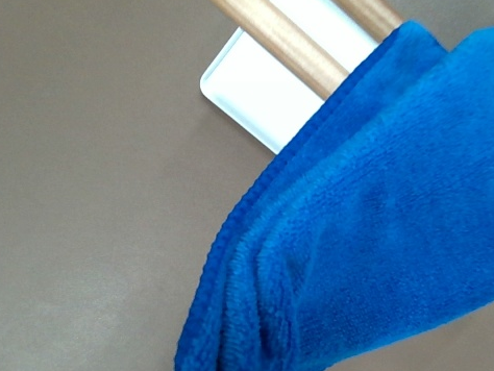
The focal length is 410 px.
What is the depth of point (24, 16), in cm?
28.0
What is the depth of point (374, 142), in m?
0.137
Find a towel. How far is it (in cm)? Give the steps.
Location: (395, 235)
Edge pixels: (303, 127), (431, 329)
Size in the image = √((431 − 303)² + (329 − 127)²) = 239 px
Physical size ≈ 8.5 cm
Depth = focal length × physical size / size in the image = 410 × 8.5 / 239 = 14.6 cm
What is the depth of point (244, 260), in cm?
11.3
